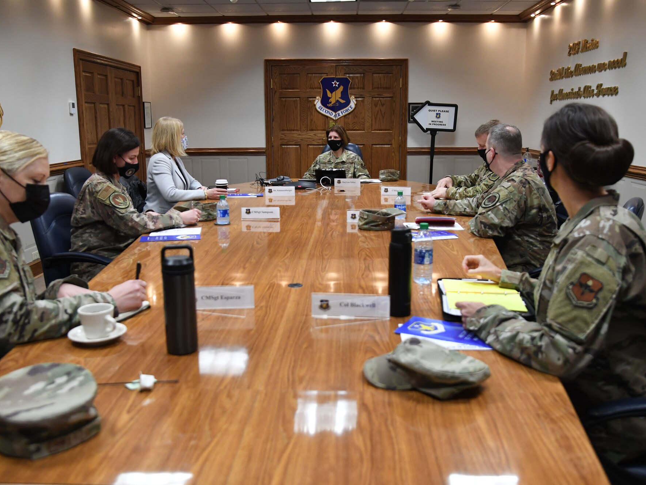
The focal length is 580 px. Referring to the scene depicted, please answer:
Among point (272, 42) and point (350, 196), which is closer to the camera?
point (350, 196)

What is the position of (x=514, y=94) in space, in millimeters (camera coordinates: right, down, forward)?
(2731, -2104, 8298)

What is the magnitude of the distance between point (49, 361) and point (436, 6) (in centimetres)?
722

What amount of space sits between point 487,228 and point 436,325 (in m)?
1.37

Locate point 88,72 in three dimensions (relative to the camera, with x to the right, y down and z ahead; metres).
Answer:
(-2.59, -1.88, 6.30)

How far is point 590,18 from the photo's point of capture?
5.98m

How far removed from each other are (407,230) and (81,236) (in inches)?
78.2

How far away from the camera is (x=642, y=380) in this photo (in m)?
1.45

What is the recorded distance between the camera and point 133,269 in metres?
2.31

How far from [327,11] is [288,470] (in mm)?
7621

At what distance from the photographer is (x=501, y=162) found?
3122 millimetres

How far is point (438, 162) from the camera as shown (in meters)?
8.40

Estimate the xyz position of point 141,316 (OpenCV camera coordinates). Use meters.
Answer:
(-0.55, 0.22, 1.74)

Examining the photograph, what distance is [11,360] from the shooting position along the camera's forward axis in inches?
55.6

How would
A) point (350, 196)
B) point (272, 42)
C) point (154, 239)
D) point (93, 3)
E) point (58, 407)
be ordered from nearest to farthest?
point (58, 407) < point (154, 239) < point (350, 196) < point (93, 3) < point (272, 42)

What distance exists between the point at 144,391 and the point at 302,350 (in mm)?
414

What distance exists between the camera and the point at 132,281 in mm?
1735

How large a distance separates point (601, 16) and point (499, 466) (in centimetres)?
592

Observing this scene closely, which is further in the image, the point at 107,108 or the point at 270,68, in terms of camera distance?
the point at 270,68

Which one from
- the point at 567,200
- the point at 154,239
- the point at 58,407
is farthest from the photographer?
the point at 154,239

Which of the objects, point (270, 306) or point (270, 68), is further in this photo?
point (270, 68)

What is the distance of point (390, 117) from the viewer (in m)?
8.34

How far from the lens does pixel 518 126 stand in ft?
27.2
